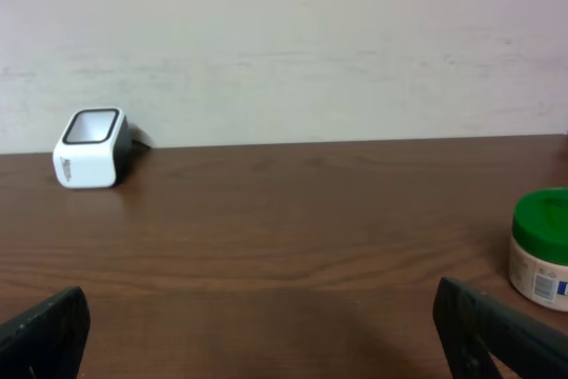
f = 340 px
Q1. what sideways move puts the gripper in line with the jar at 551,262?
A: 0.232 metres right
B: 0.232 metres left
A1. A

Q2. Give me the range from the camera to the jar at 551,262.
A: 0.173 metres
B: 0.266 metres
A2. B

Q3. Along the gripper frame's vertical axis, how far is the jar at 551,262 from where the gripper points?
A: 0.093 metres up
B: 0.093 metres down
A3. B

